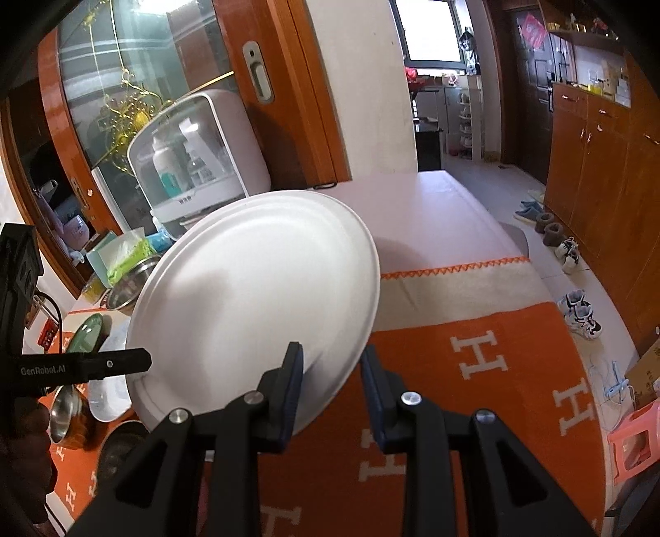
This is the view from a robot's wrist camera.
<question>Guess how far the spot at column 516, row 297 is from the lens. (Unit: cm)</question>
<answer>Maybe 22.5 cm.</answer>
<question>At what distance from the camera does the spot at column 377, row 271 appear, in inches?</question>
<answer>Its depth is about 5.4 in.</answer>
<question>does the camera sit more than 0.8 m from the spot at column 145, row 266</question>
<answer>No.</answer>
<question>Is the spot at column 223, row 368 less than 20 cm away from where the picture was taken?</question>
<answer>Yes.</answer>
